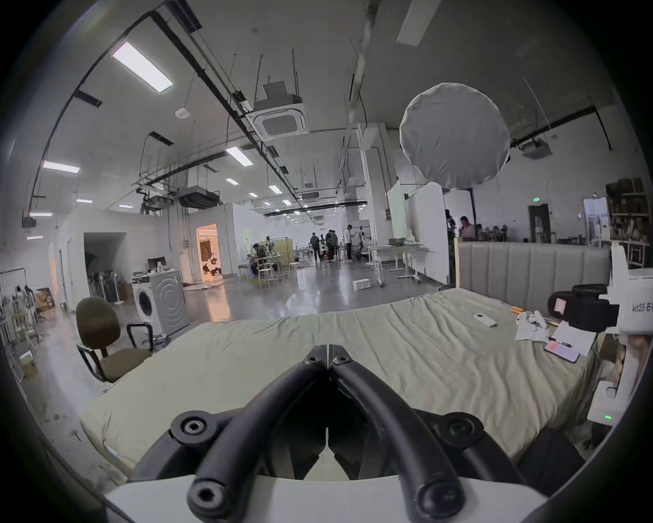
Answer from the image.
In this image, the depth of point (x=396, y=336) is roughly 0.79 m.
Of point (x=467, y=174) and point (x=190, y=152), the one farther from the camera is point (x=190, y=152).
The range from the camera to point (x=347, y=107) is 4.83 m.
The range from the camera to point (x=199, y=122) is 4.02 m.
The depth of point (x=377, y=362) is 0.63 m.
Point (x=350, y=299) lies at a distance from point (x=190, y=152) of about 7.45 m.
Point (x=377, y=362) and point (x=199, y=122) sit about 7.01 m from each other.
